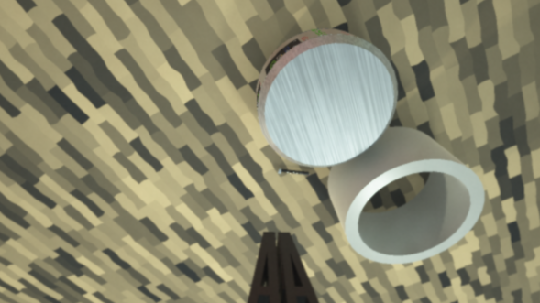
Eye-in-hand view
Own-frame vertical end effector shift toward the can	up
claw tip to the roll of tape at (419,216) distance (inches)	7.0
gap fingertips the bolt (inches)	4.7
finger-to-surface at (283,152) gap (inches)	3.2
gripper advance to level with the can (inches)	3.2
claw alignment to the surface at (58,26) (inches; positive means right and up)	(-5.1, +2.6)
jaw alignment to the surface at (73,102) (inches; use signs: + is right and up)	(-5.3, +0.6)
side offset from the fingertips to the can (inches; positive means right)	+1.3
